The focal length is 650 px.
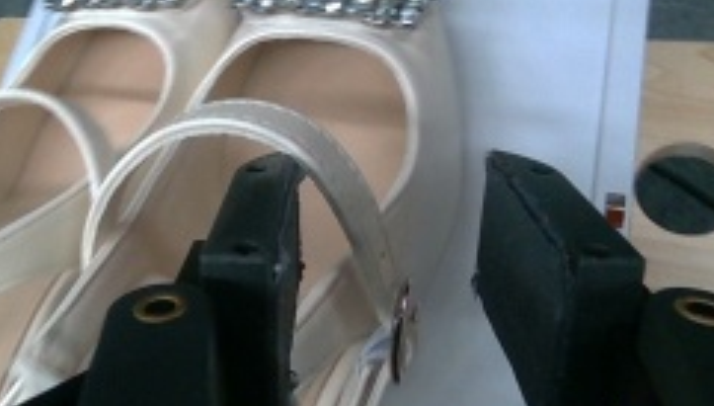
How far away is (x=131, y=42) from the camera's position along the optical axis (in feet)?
0.721

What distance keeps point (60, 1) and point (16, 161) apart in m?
0.056

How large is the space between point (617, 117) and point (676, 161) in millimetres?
186

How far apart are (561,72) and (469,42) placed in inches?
1.25

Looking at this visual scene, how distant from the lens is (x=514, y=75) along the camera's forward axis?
0.204 metres

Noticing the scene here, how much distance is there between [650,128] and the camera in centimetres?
35.2

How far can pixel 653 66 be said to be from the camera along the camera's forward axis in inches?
14.24

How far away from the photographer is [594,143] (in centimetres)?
18.8

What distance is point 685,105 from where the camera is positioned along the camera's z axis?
1.148 feet

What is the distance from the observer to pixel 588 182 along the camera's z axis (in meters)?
0.185

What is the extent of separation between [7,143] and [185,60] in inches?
2.70

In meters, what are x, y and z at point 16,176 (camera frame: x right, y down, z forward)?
(-0.114, -0.009, 0.210)

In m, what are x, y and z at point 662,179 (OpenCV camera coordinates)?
(0.161, -0.013, 0.347)

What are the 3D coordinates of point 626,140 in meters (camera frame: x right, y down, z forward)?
(0.076, -0.018, 0.184)

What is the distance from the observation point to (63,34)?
0.682ft

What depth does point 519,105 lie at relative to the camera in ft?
0.656
